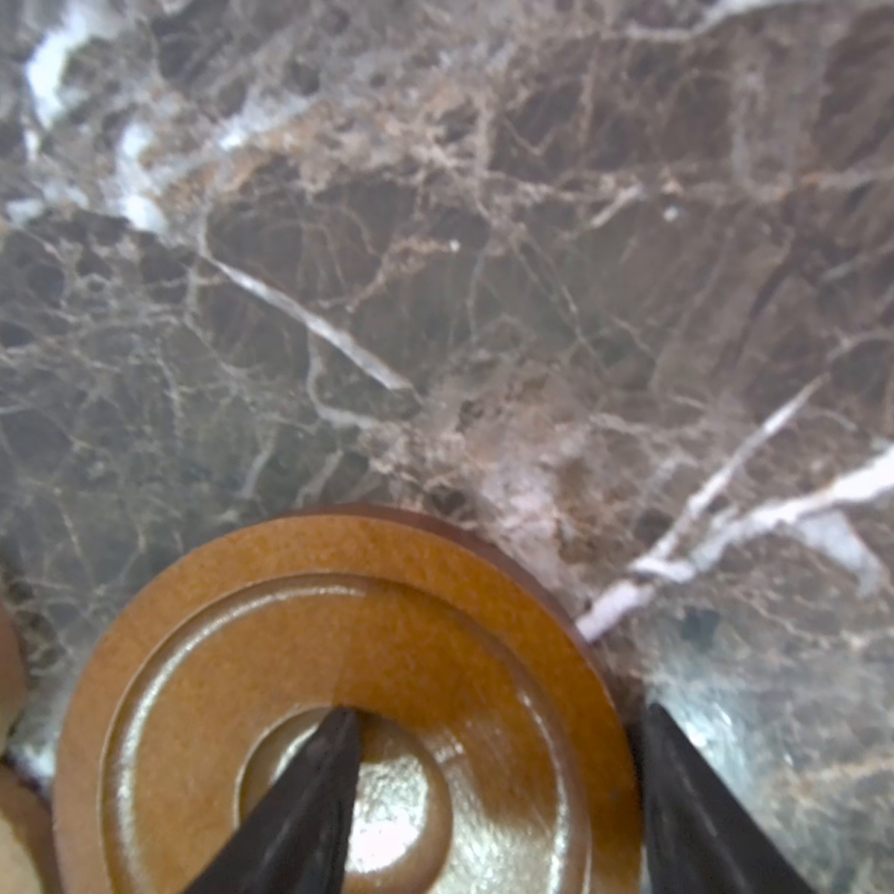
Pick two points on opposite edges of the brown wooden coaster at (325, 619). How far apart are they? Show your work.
True size ≈ 9.8 cm
Edge pixels: (71, 700), (612, 700)
Apparent size = 612 - 71 = 541 px
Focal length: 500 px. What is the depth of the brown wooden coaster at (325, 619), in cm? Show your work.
Distance = focal length · true size / apparent size = 500 · 9.8 / 541 = 9.1 cm
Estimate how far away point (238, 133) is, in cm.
9.5
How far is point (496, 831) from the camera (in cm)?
8.8
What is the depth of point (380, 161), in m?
0.095
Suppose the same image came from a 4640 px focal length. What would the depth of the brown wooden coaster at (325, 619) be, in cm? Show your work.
Distance = focal length · true size / apparent size = 4640 · 9.8 / 541 = 84.1 cm
